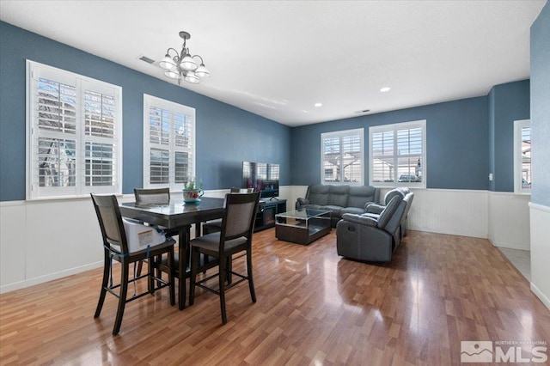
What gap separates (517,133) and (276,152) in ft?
15.8

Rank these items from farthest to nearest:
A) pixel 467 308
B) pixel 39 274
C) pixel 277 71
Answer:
pixel 277 71
pixel 39 274
pixel 467 308

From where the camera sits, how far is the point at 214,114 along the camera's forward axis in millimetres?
4641

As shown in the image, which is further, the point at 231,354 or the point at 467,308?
the point at 467,308

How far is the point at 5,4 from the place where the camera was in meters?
2.13

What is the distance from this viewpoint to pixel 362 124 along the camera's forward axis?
19.2 feet

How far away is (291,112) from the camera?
553 centimetres

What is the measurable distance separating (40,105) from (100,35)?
1.03m

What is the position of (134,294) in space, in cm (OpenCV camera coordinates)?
(-137, 108, 223)

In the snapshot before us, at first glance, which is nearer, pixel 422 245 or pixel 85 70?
pixel 85 70

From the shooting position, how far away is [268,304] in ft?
7.05

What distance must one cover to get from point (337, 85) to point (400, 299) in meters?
3.28

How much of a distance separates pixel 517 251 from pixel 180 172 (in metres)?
5.69

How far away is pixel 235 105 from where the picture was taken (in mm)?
5035

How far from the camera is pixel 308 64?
3238mm

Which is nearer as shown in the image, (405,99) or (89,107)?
(89,107)

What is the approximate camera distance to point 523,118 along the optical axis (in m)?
3.74

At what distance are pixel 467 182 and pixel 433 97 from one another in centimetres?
185

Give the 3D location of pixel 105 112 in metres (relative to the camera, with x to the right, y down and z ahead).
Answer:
(-2.28, -0.95, 3.09)

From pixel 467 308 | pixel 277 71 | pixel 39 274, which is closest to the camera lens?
pixel 467 308

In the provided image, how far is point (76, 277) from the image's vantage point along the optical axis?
274 cm

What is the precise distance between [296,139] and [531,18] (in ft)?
16.9

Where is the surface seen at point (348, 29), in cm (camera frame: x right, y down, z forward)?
(78, -163, 245)
